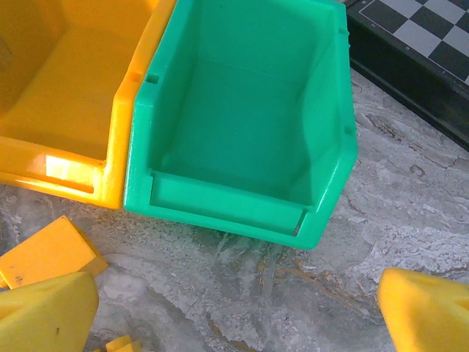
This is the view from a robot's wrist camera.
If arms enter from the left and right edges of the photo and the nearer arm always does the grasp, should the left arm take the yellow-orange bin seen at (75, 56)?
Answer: Yes
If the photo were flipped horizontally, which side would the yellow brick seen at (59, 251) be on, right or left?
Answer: Right
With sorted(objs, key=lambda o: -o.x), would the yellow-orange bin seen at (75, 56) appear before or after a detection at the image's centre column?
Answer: After
